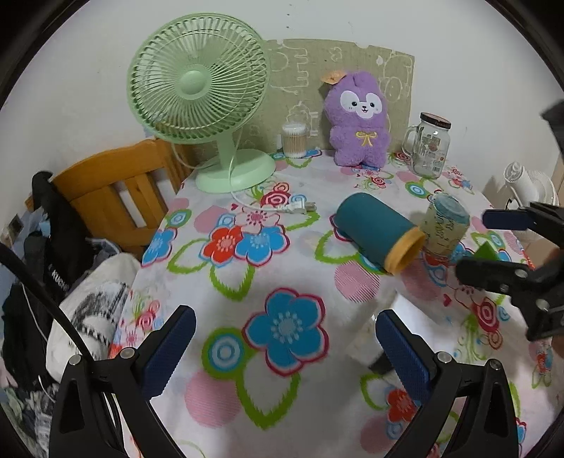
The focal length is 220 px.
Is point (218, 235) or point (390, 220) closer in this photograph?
point (390, 220)

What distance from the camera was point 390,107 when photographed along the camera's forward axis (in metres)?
0.410

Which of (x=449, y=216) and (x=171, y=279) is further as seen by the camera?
(x=171, y=279)

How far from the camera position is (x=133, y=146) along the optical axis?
418 millimetres

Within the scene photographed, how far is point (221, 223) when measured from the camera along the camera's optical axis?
0.328m

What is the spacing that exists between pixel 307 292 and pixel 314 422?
139mm

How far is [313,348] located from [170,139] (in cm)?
35.5

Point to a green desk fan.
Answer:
[201,94]

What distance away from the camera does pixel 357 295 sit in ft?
0.745

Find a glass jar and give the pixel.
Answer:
(430,144)

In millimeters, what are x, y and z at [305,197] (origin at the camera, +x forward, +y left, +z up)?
(360, -36, 83)

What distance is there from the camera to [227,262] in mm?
273

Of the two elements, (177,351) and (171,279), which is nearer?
(177,351)

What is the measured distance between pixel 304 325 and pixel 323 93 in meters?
0.474

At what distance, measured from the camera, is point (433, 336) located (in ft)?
0.409

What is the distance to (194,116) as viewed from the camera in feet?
0.814

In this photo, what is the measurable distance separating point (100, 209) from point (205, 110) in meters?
0.614

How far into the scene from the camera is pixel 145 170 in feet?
1.541

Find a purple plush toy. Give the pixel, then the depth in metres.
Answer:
[358,119], 0.361 metres

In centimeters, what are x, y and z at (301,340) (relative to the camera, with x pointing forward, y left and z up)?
(19.8, -1.7, -9.3)

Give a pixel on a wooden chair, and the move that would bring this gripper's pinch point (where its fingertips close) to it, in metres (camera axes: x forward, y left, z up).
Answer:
(116,190), offset (0.397, 0.543, 0.214)
